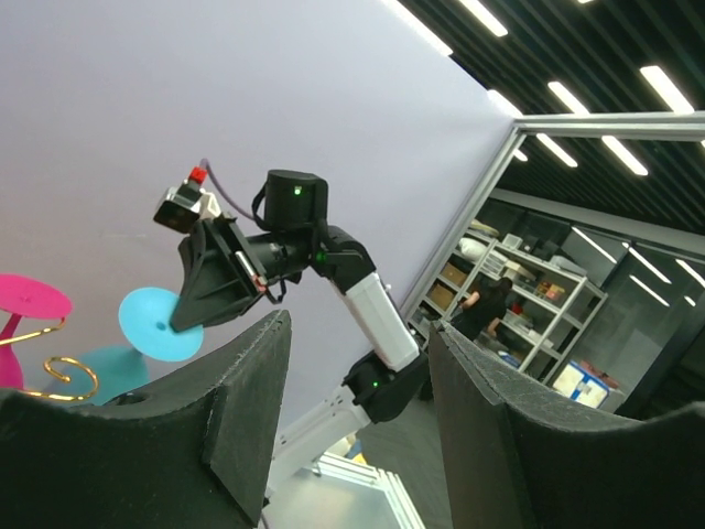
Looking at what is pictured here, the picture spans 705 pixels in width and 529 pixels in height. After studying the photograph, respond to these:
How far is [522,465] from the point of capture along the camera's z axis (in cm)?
6.0

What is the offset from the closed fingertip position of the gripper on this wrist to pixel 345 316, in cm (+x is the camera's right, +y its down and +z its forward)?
(-3.1, 9.0, 82.2)

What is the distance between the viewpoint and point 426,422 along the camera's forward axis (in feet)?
12.761

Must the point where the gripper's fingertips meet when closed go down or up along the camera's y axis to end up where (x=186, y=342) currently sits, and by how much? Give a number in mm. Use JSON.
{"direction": "down", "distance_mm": 46}

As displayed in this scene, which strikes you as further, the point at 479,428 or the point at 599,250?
the point at 599,250

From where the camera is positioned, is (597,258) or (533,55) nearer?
(533,55)

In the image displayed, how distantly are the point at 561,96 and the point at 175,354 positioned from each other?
3.460 meters

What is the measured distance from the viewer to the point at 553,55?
2.749 m

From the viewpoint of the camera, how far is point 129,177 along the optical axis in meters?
0.750

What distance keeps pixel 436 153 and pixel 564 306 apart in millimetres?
3758

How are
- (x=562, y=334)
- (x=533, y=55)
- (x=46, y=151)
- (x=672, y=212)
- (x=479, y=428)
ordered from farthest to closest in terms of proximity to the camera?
1. (x=562, y=334)
2. (x=672, y=212)
3. (x=533, y=55)
4. (x=46, y=151)
5. (x=479, y=428)

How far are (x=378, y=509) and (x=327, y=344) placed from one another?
41.3 cm

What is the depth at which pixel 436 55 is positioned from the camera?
0.851 metres

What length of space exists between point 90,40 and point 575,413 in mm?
852

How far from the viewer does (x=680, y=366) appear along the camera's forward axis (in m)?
3.483

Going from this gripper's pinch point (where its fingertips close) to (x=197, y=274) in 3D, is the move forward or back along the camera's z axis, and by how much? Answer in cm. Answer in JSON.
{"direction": "forward", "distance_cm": 26.4}

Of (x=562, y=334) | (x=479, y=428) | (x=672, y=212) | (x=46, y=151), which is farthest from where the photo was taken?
(x=562, y=334)

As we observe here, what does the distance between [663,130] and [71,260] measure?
0.987 meters

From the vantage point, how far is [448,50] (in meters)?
3.554

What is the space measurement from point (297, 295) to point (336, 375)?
22.5 centimetres

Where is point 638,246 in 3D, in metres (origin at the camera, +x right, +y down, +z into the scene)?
(2.713, -0.216, 4.140)

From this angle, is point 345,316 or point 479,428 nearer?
point 479,428

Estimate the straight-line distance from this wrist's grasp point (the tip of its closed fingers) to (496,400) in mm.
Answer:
77

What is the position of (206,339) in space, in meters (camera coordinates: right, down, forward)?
(-0.315, 0.147, 0.885)

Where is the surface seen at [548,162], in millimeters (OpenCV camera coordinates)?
(1934, -1086, 4384)

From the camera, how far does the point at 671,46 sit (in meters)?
2.109

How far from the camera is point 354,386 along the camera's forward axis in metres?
0.645
